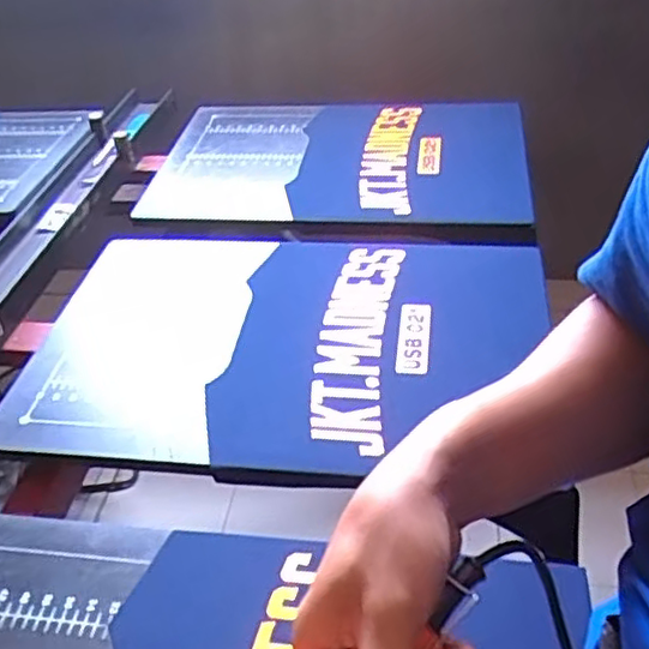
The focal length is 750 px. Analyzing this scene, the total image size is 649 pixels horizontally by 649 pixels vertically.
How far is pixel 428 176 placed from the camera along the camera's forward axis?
1.208 m

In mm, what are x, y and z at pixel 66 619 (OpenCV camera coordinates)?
(-212, 243, 617)

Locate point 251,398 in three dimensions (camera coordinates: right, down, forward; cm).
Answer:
(-7.9, 8.1, 81.1)

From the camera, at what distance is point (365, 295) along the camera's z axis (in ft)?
3.127

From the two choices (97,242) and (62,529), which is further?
(97,242)

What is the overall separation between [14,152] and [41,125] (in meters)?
0.119

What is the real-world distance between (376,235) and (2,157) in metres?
0.782

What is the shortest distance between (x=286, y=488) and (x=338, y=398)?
0.388 feet

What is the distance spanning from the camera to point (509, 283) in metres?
0.976

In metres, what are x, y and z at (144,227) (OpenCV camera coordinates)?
(-0.277, -0.150, 1.141)

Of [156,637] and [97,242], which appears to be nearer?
[156,637]

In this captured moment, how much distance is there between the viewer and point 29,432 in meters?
0.802

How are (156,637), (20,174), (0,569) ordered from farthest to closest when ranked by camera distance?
(20,174) > (0,569) > (156,637)

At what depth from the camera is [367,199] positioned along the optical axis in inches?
45.63

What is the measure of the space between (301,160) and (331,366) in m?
0.564

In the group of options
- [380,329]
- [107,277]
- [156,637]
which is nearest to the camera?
[156,637]

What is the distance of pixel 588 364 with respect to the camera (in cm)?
44.1

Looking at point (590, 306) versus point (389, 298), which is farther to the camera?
point (389, 298)

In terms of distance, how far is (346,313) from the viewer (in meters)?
0.926

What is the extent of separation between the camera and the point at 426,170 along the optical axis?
4.045 ft

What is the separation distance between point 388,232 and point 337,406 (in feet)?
1.218

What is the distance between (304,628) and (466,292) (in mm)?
663

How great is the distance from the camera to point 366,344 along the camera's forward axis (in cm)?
87.6
